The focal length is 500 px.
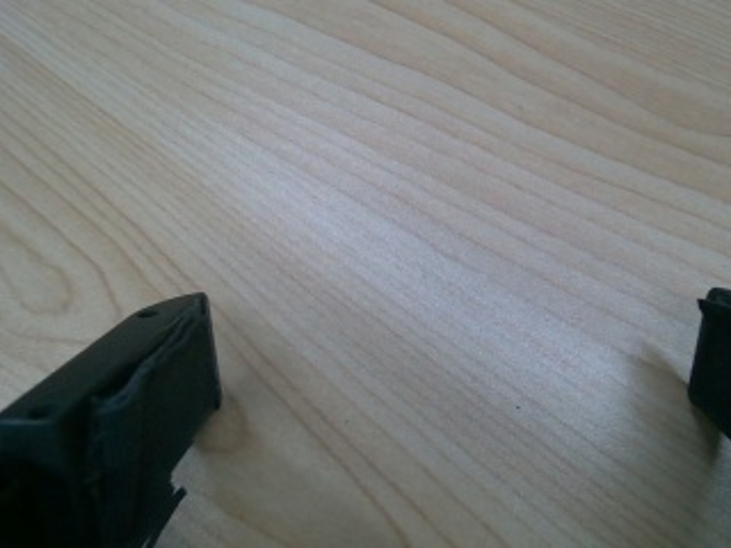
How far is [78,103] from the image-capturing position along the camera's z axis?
0.138 metres

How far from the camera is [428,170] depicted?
119 mm

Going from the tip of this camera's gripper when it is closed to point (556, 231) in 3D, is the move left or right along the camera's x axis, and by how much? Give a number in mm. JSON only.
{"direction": "right", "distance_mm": 24}

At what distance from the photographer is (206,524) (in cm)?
8.9

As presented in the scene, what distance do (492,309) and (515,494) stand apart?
0.117ft

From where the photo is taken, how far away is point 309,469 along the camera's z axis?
0.301 feet

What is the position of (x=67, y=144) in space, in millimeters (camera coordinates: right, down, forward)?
(-75, -33, 132)

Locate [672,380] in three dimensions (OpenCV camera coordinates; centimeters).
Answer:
(6.0, 2.1, 9.2)

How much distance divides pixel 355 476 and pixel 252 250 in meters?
0.053

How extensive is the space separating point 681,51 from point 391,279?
107 millimetres

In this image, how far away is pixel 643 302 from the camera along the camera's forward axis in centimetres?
10.0

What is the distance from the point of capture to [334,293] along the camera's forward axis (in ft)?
0.351

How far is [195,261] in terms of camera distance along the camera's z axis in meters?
0.113

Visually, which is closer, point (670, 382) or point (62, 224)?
point (670, 382)

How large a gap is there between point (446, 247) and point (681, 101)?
0.077 metres

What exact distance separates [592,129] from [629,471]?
0.081 meters

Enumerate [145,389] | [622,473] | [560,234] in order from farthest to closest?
1. [560,234]
2. [622,473]
3. [145,389]

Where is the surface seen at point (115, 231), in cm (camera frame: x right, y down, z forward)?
(-5.7, -1.0, 11.9)

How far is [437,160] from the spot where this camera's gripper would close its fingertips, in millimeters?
35

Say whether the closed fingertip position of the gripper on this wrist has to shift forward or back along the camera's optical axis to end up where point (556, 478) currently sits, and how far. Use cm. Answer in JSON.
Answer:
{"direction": "back", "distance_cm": 2.5}

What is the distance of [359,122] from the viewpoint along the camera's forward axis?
128 millimetres

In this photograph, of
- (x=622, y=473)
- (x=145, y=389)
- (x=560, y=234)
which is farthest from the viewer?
(x=560, y=234)

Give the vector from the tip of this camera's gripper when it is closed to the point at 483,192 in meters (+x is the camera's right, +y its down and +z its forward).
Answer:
(0.009, -0.026, 0.004)

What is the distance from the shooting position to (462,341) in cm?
10.0

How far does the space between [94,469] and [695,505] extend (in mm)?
93

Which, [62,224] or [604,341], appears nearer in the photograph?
[604,341]
